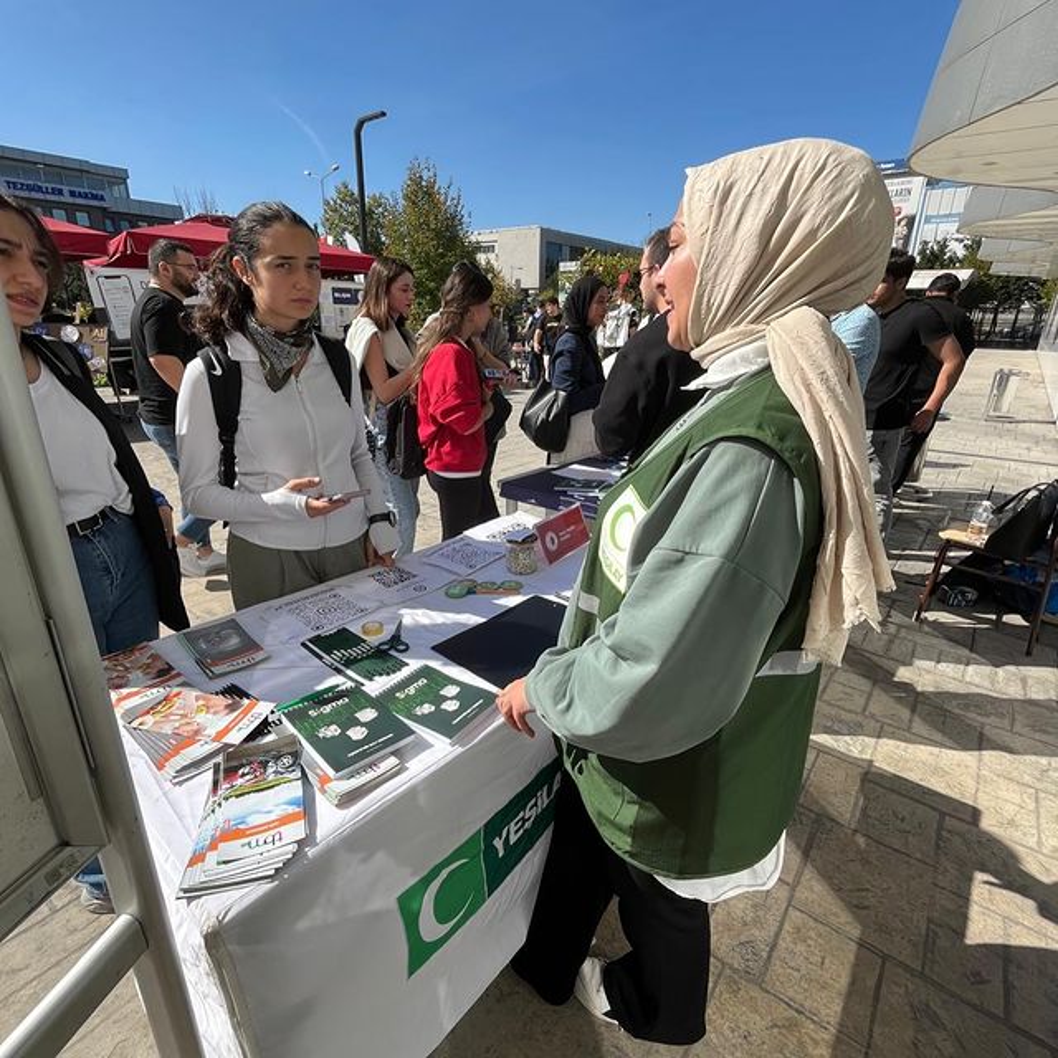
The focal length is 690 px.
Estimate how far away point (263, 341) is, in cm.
174.7
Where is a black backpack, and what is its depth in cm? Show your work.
Position in the image: (233, 394)
Edges: (214, 415), (344, 346)
Size in pixels = sqrt((344 - 214)**2 + (415 - 346)**2) = 147 px
Real size ~ 37.1 cm
Distance from the camera = focal length * real size / size in pixels = 690 * 37.1 / 147 = 174.1 cm
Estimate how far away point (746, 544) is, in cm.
93.0
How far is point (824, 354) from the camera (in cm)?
98.2
